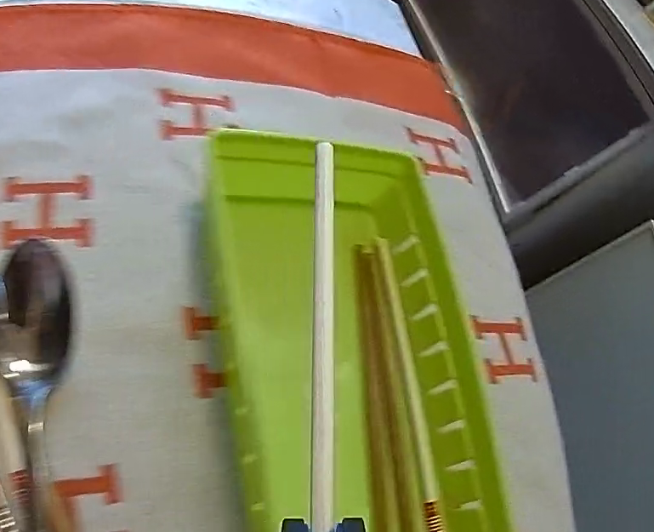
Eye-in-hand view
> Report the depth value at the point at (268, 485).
The range from the camera to the point at (268, 485) is 179mm.
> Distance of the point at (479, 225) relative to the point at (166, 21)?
The point at (166, 21) and the point at (479, 225) sit about 263mm from each other.
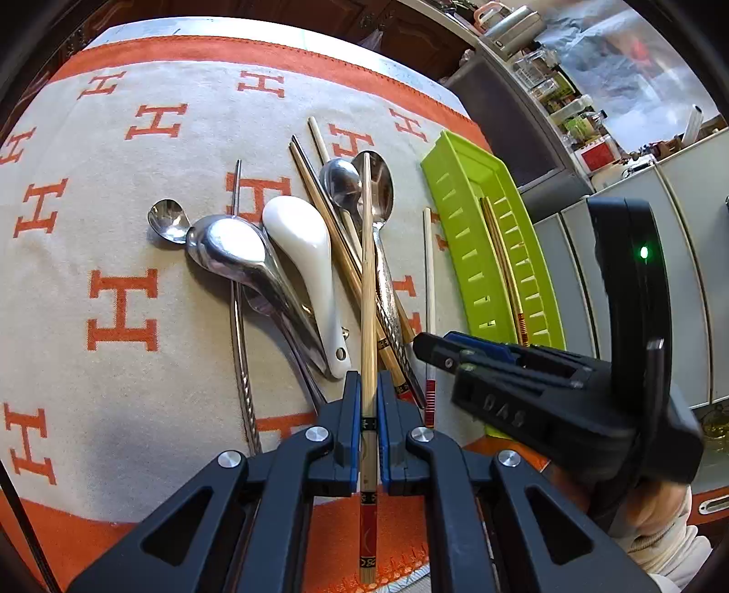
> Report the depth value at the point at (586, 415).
The range from the camera to the point at (586, 415) is 73mm.
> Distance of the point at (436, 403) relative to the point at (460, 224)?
The point at (460, 224) and the point at (436, 403) sit about 152mm from each other.
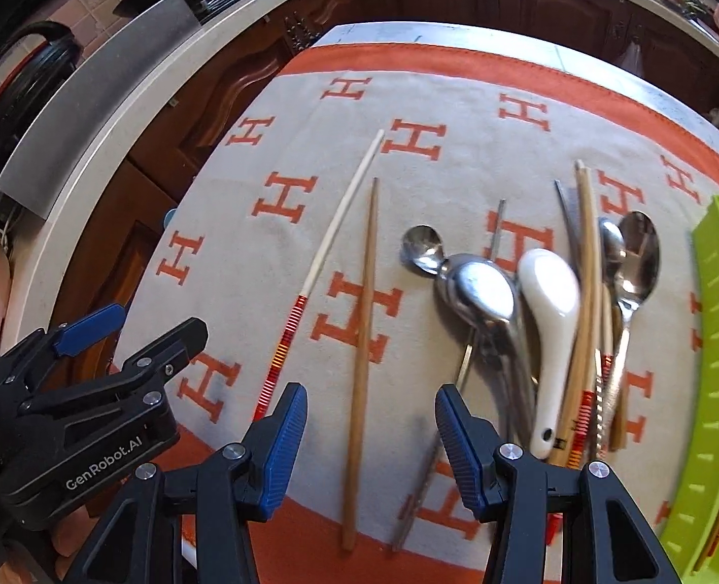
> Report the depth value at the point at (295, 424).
The range from the camera to the point at (295, 424) is 96mm.
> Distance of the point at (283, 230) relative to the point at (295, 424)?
The point at (295, 424) and the point at (283, 230) sit about 156mm from each other.
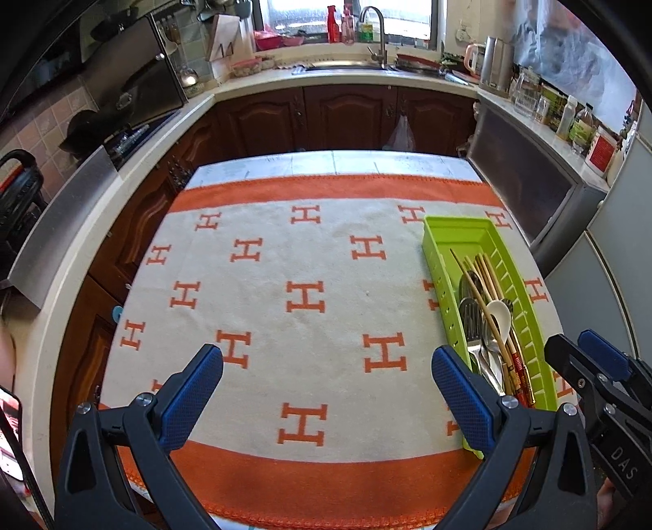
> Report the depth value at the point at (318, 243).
The range from the camera to the point at (318, 243) is 355mm.
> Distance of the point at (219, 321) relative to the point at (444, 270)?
The point at (444, 270) and the point at (219, 321) sit about 278mm from each other.
